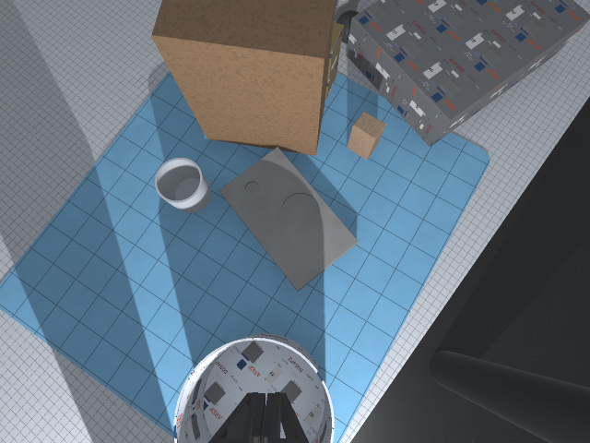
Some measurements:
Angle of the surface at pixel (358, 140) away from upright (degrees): 0°
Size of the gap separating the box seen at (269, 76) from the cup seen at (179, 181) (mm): 49mm
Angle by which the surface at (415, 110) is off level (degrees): 90°
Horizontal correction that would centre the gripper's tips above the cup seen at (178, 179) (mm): 210mm
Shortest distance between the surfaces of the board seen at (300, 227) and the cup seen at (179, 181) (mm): 11mm
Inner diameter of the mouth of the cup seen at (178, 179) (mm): 48mm
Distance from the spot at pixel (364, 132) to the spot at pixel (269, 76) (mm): 136mm
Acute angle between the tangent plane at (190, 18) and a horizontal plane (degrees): 0°
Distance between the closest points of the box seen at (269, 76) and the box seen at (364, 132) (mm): 37mm
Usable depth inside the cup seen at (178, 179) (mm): 51mm
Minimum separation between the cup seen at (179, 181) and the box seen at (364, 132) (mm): 175mm
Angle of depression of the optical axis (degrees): 76°
